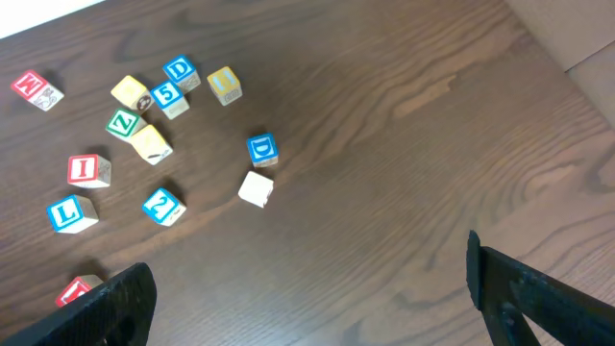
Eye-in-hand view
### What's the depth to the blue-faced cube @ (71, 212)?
~32.8 cm

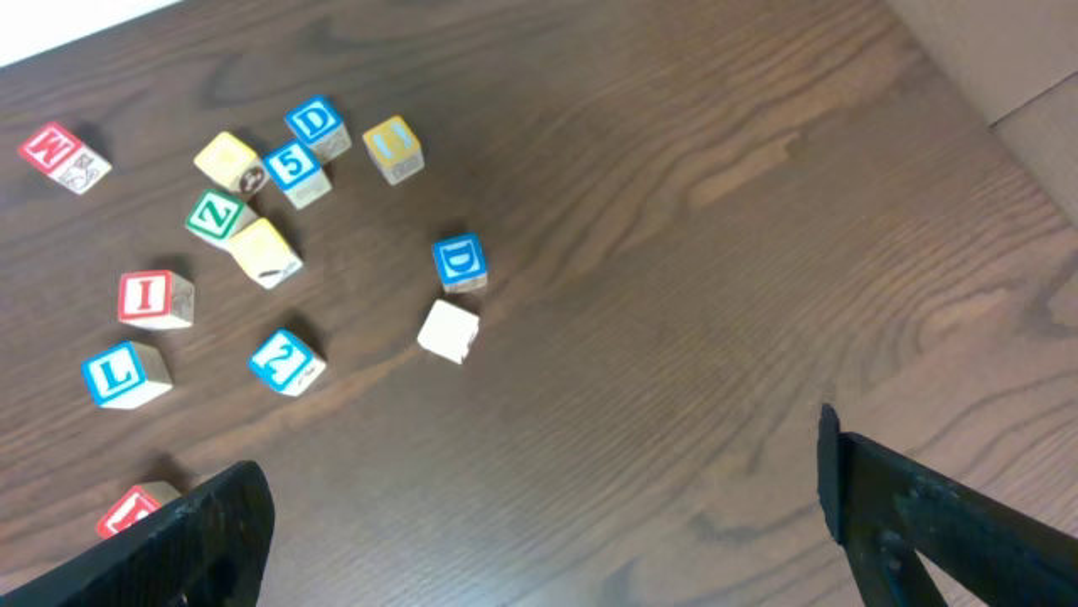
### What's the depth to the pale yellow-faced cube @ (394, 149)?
~39.0 cm

